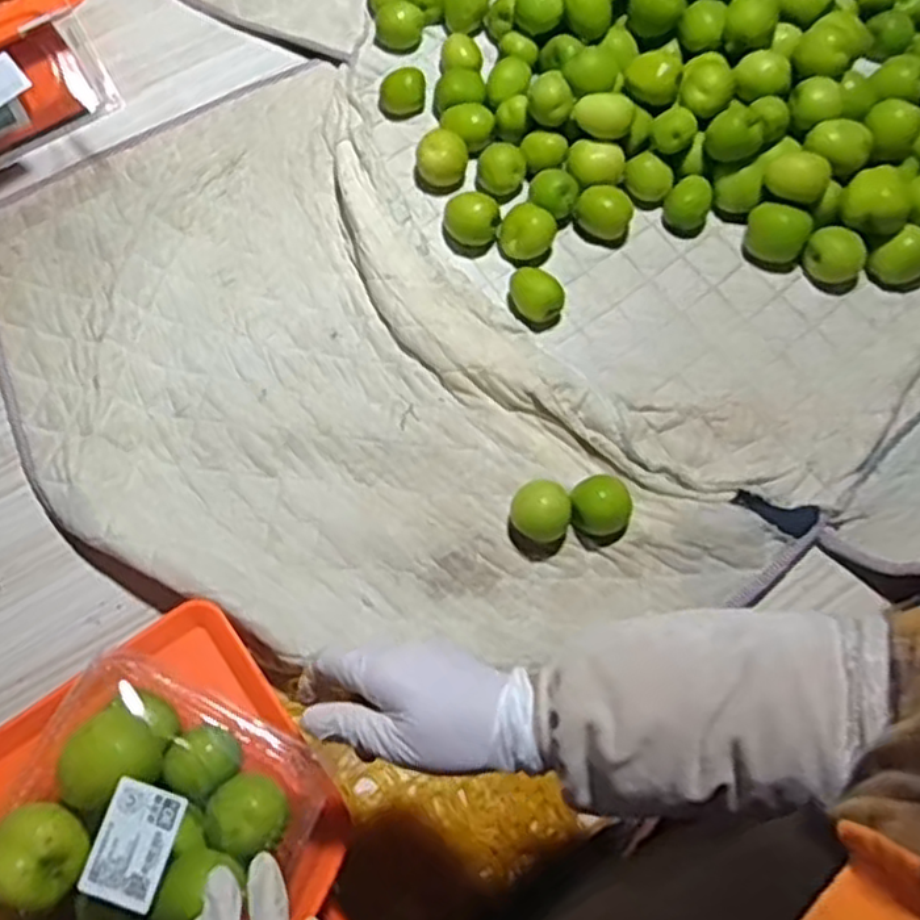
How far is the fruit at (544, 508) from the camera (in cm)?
73.0
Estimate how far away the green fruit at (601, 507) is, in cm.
74.0
